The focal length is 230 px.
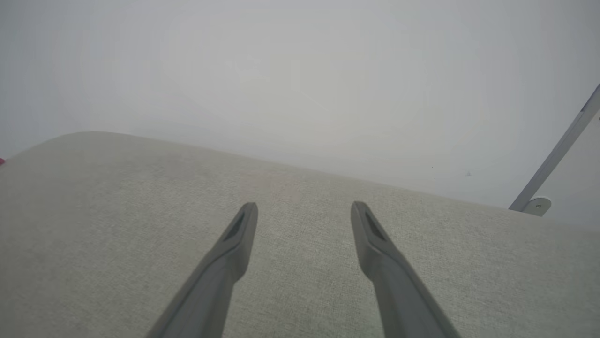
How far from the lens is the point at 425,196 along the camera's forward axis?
304 millimetres

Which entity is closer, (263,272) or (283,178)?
(263,272)

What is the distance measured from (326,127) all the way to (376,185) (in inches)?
7.79

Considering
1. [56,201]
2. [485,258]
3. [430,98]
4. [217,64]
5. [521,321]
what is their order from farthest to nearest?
[217,64], [430,98], [56,201], [485,258], [521,321]

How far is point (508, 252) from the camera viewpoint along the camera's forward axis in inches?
9.27

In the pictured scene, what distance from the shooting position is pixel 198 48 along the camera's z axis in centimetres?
46.4

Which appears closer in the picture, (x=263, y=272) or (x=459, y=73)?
(x=263, y=272)

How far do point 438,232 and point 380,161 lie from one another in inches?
9.57

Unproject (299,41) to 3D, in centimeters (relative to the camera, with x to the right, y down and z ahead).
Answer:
(-0.1, -22.1, 40.2)

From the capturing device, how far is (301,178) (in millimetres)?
329

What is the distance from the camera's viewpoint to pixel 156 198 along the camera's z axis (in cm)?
29.9

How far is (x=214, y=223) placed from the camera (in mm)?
263

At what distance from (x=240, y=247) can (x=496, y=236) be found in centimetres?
30.1

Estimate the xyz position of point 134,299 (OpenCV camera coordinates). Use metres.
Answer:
(-0.145, 0.116, 0.196)

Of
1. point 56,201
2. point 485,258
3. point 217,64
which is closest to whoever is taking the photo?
point 485,258

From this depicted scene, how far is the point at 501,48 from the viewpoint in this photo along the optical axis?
32.3 centimetres

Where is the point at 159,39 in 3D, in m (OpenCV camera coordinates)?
(-0.297, -0.270, 0.477)

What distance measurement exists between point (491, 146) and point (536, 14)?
204mm

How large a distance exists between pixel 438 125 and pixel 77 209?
56.5 centimetres

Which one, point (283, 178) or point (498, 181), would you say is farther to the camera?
point (498, 181)

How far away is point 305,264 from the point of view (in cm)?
22.3

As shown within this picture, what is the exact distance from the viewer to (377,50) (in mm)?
375

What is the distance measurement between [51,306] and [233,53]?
0.44 m
